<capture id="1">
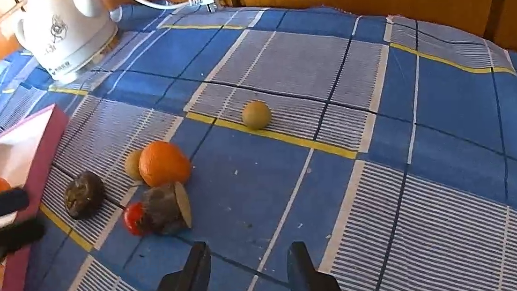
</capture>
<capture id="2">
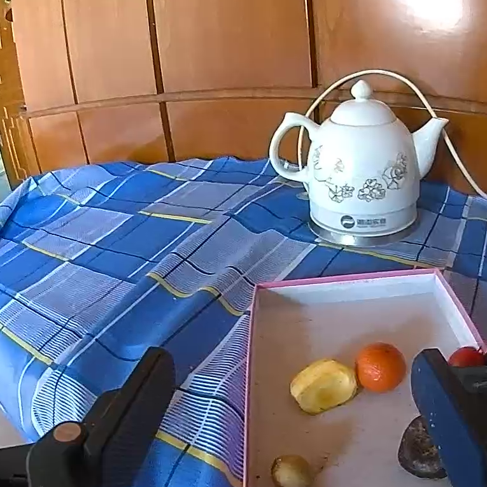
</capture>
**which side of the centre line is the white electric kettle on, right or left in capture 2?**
right

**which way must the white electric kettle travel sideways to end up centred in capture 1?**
right

